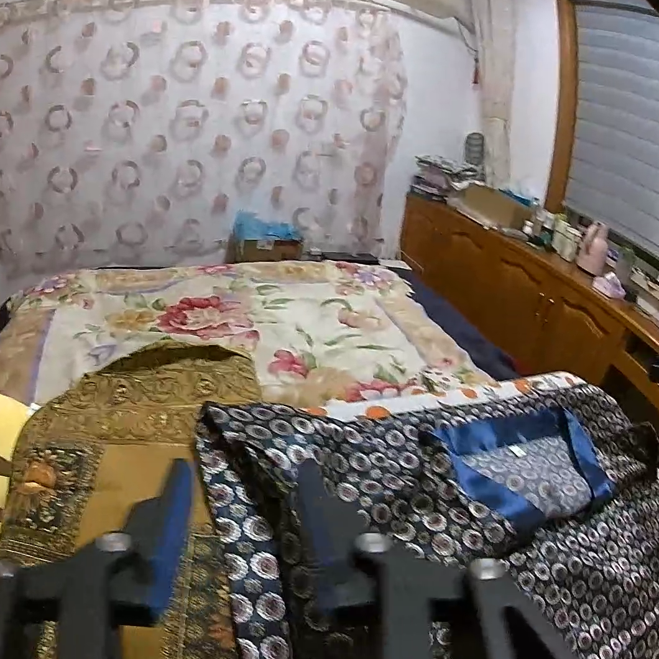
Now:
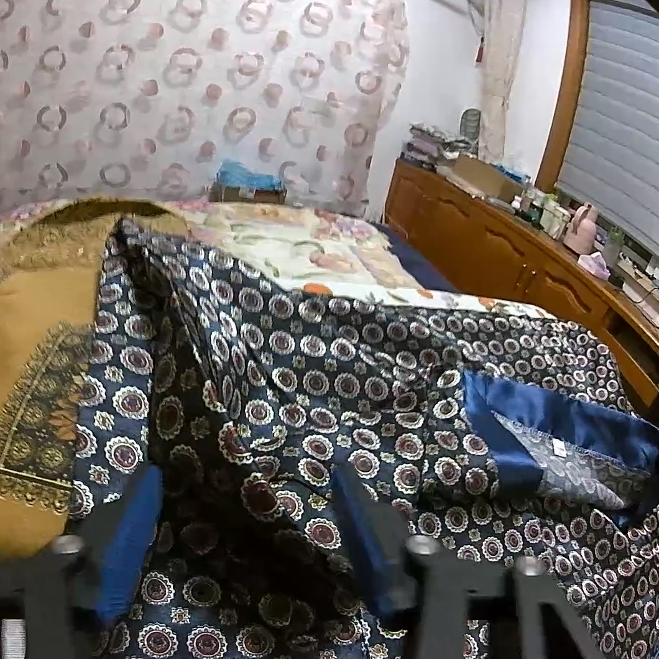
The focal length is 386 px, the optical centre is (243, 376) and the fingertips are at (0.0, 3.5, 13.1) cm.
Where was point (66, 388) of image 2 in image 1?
[215, 603]
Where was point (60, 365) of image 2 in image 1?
[202, 580]
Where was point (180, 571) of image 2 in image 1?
out of view
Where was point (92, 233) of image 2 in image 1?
[167, 388]
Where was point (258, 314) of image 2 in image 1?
[346, 474]
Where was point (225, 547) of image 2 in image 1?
out of view
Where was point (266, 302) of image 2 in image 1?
[348, 457]
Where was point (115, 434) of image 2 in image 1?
[266, 636]
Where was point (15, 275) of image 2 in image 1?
[106, 453]
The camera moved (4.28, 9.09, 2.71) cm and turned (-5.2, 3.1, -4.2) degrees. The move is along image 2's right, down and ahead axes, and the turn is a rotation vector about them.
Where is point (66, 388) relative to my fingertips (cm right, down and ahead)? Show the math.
In image 1: (215, 603)
Lens distortion: too large to triangulate
Depth by eye ≈ 15.0 cm
Right of the camera ≈ -7.4 cm
Down from the camera ≈ 0.5 cm
From the fingertips = (right, down, depth) − fingertips = (-7.4, 0.5, 15.0) − (0.0, 3.5, 13.1) = (-7.4, -3.0, 1.9) cm
If I closed now, would that point be between the fingertips? no
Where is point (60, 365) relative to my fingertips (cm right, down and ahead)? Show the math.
In image 1: (202, 580)
Lens distortion: too large to triangulate
Depth by eye ≈ 15.8 cm
Right of the camera ≈ -8.2 cm
Down from the camera ≈ -0.5 cm
From the fingertips = (right, down, depth) − fingertips = (-8.2, -0.5, 15.8) − (0.0, 3.5, 13.1) = (-8.2, -4.0, 2.7) cm
If I closed now, would that point be between the fingertips? no
